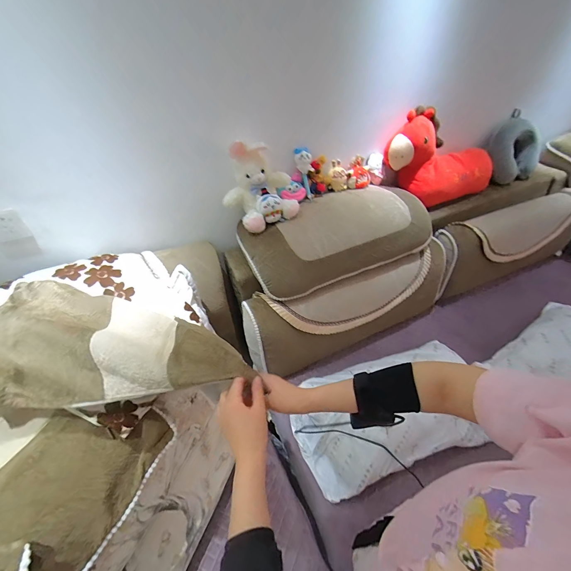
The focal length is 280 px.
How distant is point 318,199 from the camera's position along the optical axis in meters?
1.09

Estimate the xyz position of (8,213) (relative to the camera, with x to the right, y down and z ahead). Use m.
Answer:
(-0.769, -0.201, 0.779)

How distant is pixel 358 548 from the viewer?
59.3cm

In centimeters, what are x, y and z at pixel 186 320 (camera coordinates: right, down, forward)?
(-26.0, 9.1, 74.0)

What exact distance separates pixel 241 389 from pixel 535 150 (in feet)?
6.59

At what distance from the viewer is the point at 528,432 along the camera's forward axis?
0.837 feet

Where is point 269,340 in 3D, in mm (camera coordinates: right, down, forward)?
(-54, 190, 979)

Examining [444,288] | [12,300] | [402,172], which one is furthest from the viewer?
[444,288]

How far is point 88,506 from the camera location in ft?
1.62

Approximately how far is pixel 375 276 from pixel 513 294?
946 millimetres

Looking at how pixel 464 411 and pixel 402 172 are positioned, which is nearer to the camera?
pixel 464 411

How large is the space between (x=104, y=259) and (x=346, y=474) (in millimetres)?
936

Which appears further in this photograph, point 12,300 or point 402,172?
point 402,172

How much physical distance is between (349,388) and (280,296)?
1.777 ft

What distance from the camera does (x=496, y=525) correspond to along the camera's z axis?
8.92 inches

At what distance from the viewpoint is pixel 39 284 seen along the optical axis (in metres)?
0.64

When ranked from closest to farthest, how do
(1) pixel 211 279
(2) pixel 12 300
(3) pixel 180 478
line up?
1. (2) pixel 12 300
2. (3) pixel 180 478
3. (1) pixel 211 279

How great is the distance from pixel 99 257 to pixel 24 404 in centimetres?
43.9

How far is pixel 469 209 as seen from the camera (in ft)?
4.35

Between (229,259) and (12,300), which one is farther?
(229,259)

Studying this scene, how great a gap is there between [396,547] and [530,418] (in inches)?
9.27

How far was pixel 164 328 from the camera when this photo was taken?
1.822ft

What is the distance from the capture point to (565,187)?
4.679 ft
